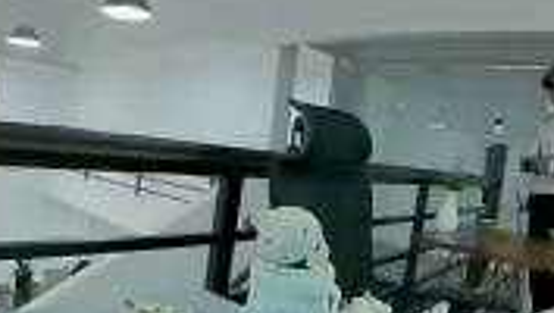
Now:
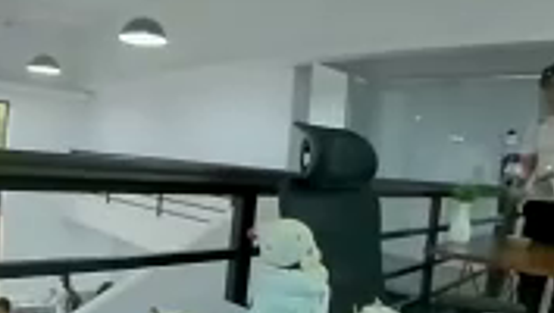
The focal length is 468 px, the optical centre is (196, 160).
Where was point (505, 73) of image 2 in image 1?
[495, 63]
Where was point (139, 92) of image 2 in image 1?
[122, 67]
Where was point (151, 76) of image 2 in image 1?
[135, 52]
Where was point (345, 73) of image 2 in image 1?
[331, 55]
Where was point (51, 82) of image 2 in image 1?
[31, 55]
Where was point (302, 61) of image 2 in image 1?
[288, 41]
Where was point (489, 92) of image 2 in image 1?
[478, 81]
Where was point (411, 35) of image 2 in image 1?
[401, 19]
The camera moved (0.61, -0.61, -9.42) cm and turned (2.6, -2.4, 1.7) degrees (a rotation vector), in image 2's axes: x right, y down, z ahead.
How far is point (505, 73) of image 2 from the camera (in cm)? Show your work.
In image 1: (495, 63)
Lens distortion: too large to triangulate
Depth by eye ~ 424.8 cm
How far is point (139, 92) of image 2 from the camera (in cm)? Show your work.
In image 1: (122, 67)
Lens distortion: small
Corrected for the turn = (122, 67) rotated by (-2.6, 2.4, -1.7) degrees = (140, 91)
Disparity in x = 140 - 139 = 1 px, too small to triangulate
Depth by eye ~ 692.4 cm
